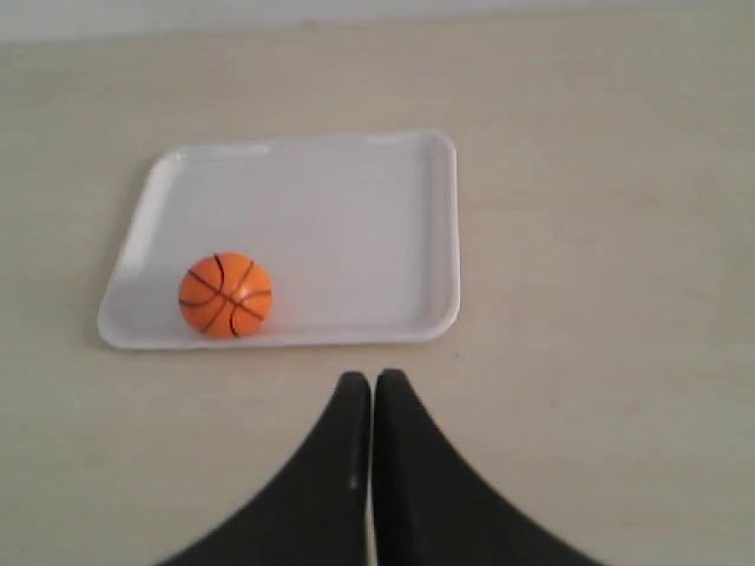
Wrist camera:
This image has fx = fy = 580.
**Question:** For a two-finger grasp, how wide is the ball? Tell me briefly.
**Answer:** I'd put it at 57 mm.

